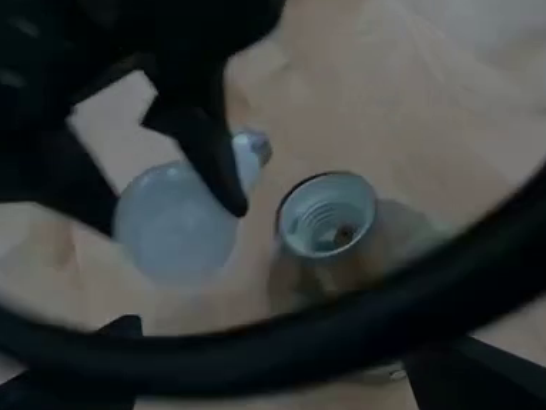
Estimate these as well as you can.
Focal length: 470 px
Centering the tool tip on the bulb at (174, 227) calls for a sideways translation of 3.4cm left.
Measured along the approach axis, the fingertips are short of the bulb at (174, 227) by 11.5cm.
